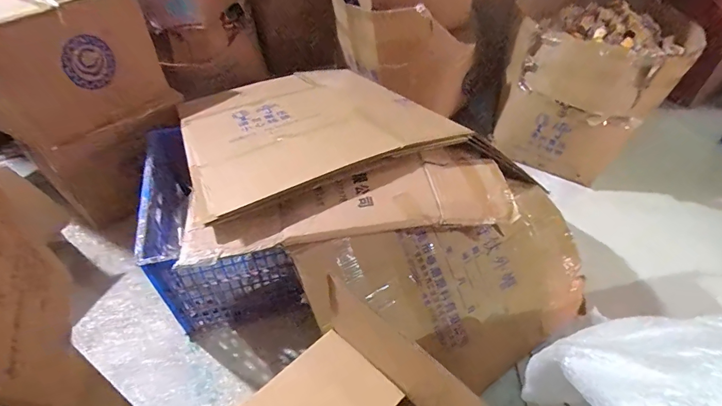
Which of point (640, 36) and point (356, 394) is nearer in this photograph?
point (356, 394)

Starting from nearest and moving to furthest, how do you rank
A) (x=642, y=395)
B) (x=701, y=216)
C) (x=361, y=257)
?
(x=642, y=395) < (x=361, y=257) < (x=701, y=216)

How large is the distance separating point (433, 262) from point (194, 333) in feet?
2.668

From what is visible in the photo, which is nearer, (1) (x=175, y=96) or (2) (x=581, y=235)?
(1) (x=175, y=96)

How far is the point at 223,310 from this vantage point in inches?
50.46

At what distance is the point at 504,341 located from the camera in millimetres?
1240

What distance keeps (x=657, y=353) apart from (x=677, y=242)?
1332 millimetres

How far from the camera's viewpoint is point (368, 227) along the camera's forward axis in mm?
998

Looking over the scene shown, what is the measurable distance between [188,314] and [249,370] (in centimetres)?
26.6

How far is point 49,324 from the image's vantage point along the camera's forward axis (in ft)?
2.434

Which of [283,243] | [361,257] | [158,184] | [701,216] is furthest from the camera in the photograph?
[701,216]

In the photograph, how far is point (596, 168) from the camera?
1.779 metres

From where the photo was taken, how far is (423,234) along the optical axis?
1.117 meters

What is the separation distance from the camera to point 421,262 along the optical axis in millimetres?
1112

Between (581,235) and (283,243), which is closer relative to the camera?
(283,243)

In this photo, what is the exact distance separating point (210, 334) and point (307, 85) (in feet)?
2.987

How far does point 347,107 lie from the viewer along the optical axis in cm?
135.7

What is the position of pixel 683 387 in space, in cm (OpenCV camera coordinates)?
(48.2, 27.5, 57.1)

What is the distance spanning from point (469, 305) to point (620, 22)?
1.649m

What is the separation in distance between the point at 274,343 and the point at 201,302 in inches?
10.81

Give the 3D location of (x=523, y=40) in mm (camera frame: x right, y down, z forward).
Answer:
(702, -699, 1685)

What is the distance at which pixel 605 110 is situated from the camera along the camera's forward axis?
1615mm

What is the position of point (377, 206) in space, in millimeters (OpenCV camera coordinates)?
(43, 10, 1016)
